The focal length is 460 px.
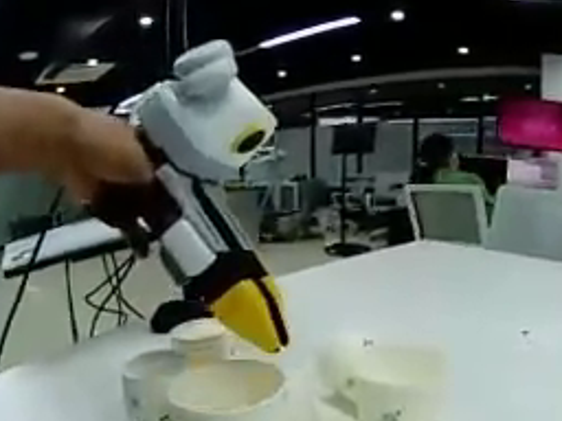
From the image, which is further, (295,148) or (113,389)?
(295,148)

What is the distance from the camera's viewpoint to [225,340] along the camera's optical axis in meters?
0.38

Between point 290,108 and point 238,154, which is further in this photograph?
point 290,108

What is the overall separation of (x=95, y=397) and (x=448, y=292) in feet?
1.95

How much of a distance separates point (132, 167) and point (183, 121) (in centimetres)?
4.5

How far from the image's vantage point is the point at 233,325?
28.4cm

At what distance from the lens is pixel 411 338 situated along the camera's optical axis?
1.834ft

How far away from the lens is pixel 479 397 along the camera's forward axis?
1.272ft

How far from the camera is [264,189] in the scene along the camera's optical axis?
5.39 meters

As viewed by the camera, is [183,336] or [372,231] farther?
[372,231]

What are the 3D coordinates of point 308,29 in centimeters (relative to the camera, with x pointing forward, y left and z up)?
(448.0, -18.9, 185.7)

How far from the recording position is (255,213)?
17.563 ft

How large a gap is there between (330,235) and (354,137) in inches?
46.81

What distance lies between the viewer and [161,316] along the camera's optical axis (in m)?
0.67

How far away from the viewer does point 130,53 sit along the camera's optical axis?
4960 mm

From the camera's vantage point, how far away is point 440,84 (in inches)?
202.08

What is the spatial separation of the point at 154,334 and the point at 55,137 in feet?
1.37

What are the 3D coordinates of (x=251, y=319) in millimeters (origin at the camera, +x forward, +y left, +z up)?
(284, 19, -67)

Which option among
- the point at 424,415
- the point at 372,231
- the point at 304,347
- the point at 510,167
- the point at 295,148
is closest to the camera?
the point at 424,415

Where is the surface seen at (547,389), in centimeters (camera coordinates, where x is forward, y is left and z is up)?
(39.0, -27.0, -17.3)

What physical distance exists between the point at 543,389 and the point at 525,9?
14.707 ft

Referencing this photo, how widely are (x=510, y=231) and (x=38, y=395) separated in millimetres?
1148

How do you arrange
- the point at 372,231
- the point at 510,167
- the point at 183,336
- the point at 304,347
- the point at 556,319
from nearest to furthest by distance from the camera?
the point at 183,336 < the point at 304,347 < the point at 556,319 < the point at 510,167 < the point at 372,231
